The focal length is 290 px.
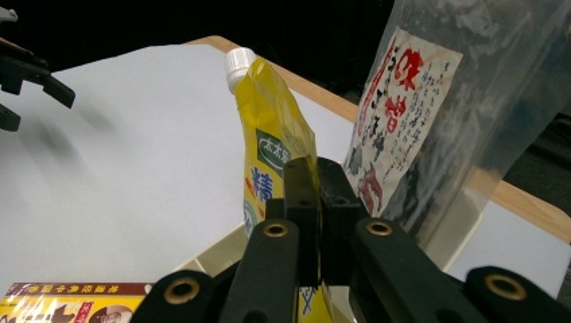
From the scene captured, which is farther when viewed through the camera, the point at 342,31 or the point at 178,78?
the point at 342,31

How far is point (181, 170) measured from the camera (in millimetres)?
379

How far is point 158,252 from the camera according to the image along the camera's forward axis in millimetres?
294

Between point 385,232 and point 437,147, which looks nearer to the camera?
point 385,232

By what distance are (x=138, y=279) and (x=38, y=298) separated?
72mm

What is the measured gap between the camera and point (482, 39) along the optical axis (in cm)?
12.2

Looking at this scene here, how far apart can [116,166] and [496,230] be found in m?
0.469

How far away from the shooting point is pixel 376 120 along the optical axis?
8.40 inches

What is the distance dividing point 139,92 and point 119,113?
0.069 m

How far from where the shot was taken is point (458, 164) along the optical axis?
131 millimetres

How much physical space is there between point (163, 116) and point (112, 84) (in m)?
0.154

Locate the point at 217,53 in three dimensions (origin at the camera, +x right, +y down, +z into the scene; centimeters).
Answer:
(-14.9, -23.9, 64.2)

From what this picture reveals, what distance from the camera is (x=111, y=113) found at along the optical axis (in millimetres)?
462

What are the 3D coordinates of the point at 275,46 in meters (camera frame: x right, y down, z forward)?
(-0.055, -0.650, 1.650)

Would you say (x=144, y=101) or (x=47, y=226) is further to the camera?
(x=144, y=101)

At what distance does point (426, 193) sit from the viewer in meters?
0.152

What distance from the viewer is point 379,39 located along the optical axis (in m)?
1.744

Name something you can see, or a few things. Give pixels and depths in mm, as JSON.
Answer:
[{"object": "pouch", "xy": [272, 141], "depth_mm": 129}]
